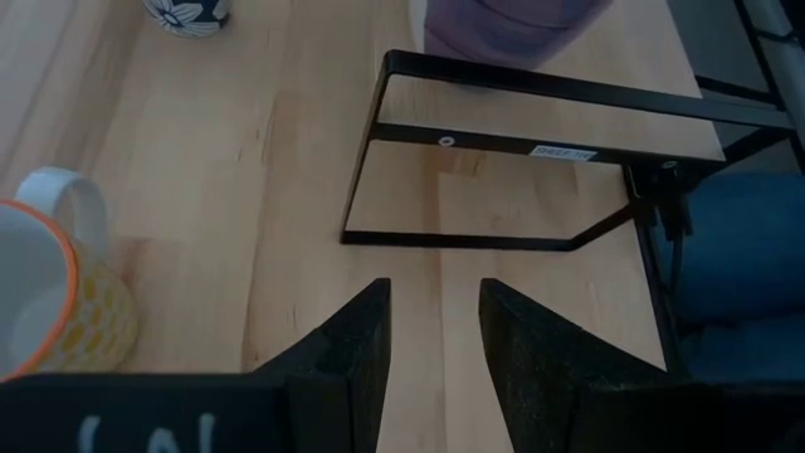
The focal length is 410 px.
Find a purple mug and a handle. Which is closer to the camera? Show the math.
Purple mug: at (510, 33), depth ~ 15.3 cm
Handle: at (45, 184), depth ~ 18.4 cm
Depths: 15.3 < 18.4
Closer to the camera: purple mug
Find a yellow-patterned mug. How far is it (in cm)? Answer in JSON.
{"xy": [68, 308], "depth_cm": 15.9}
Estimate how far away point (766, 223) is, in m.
0.49
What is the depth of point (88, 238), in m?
0.22
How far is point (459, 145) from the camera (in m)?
0.19
